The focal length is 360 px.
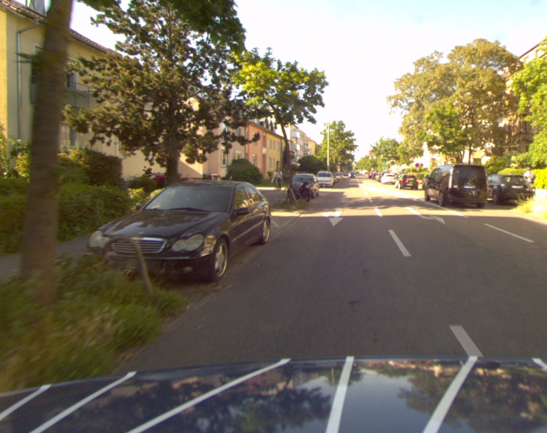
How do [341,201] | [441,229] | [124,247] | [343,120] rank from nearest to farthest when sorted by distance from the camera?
[124,247] < [441,229] < [341,201] < [343,120]

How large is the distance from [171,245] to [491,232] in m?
8.58

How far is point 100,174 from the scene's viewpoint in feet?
54.8

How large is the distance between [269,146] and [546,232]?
51.1m

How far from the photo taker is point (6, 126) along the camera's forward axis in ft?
54.5

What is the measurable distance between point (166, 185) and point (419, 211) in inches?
558

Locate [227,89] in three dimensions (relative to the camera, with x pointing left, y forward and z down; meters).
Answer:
(2.46, 21.75, -7.44)

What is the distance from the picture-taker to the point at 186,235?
18.1ft

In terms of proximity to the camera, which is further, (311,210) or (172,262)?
(311,210)

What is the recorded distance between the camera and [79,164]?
16.3 meters

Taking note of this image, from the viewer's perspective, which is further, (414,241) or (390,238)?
(390,238)

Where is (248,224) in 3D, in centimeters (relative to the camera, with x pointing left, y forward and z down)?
(36, 694, 13)

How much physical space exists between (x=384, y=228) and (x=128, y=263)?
776 centimetres

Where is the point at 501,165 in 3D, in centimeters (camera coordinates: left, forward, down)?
(-2053, 2896, -437)

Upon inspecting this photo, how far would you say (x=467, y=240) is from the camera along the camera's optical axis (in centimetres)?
823

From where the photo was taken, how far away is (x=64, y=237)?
9156mm

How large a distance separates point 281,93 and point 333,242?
26.5ft

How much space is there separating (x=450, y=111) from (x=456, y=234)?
2221cm

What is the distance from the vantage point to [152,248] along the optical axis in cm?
519

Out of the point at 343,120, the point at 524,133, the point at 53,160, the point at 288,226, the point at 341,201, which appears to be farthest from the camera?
the point at 343,120

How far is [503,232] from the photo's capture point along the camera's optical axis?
9389 millimetres

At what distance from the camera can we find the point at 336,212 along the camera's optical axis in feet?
49.3

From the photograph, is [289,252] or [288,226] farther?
[288,226]
